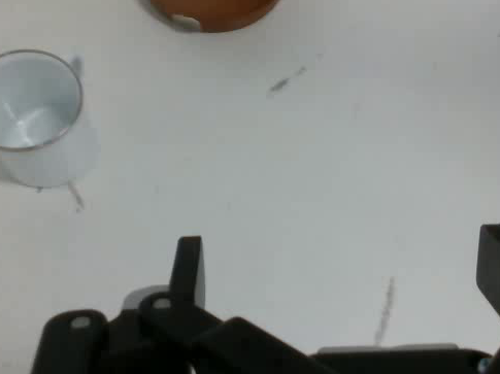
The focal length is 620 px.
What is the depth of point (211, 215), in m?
0.492
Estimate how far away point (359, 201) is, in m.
0.503
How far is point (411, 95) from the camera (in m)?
0.548
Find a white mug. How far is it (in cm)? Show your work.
Position in the image: (23, 99)
Endpoints: (13, 50), (42, 187)
Apparent span = √((42 − 13)² + (187 − 50)²) = 140 px
True span ≈ 10.5 cm
Depth = focal length × true span ÷ apparent span = 620 × 10.5 ÷ 140 = 46.5 cm
